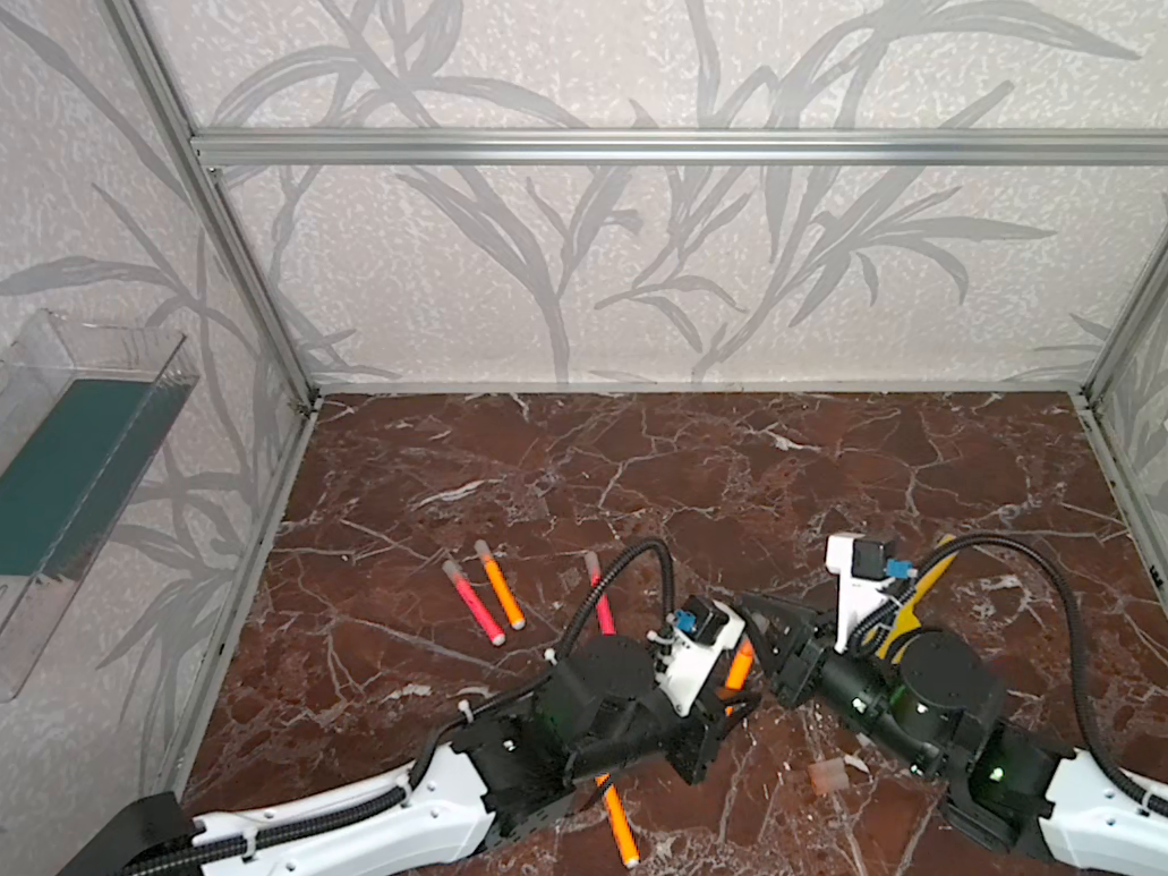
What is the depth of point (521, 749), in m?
0.609
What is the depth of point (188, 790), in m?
0.870
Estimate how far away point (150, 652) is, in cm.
92.1
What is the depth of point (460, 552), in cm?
105.5
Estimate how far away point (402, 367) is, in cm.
124.9
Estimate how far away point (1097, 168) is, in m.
1.015
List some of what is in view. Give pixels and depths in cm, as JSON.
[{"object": "clear pen cap pair", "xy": [828, 776], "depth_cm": 86.8}, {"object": "orange pen beside red", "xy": [484, 550], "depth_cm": 105.1}, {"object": "clear pen cap pair", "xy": [825, 780], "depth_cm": 86.9}]
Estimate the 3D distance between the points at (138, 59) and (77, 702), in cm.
65.4
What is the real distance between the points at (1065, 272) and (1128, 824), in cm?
82.5
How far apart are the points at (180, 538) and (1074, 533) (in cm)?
110.5
